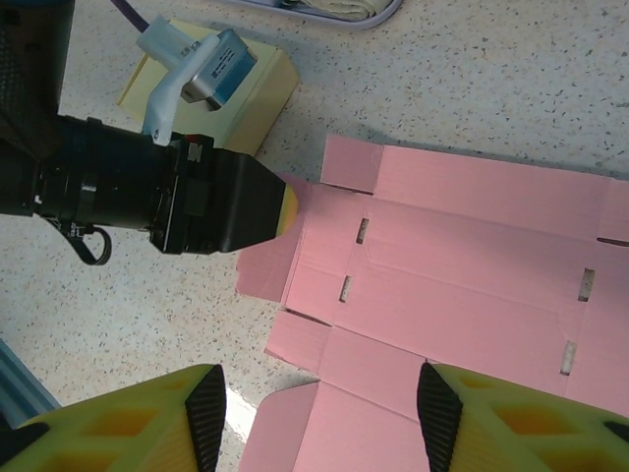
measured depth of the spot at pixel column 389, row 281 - 27.8 centimetres.
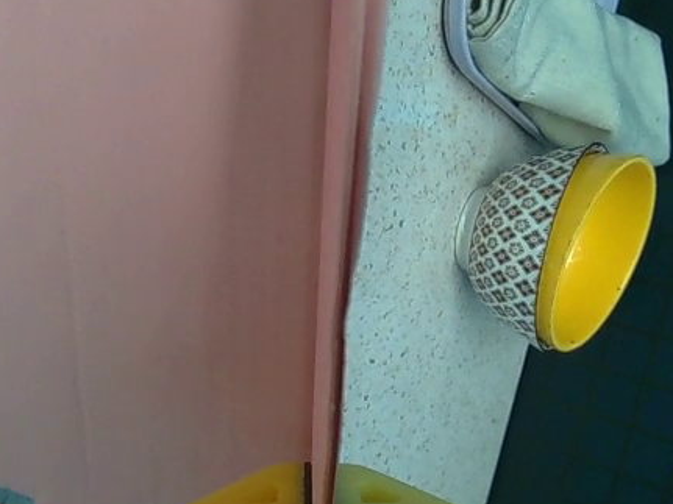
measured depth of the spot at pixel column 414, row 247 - 32.3 centimetres.
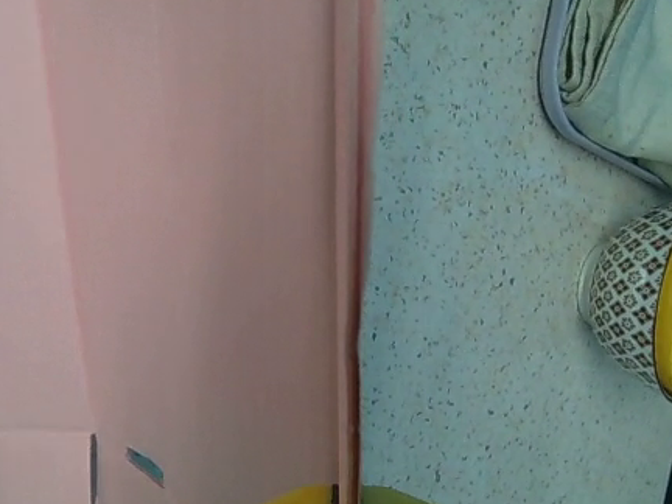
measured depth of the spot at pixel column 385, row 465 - 28.0 centimetres.
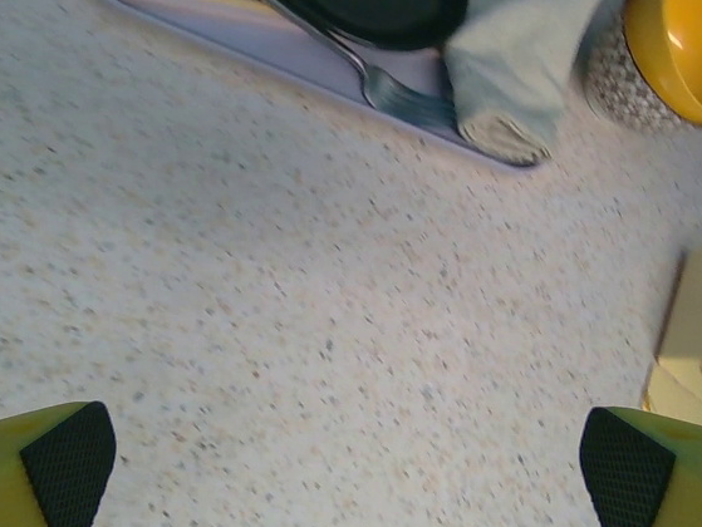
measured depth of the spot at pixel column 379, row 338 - 27.1 centimetres.
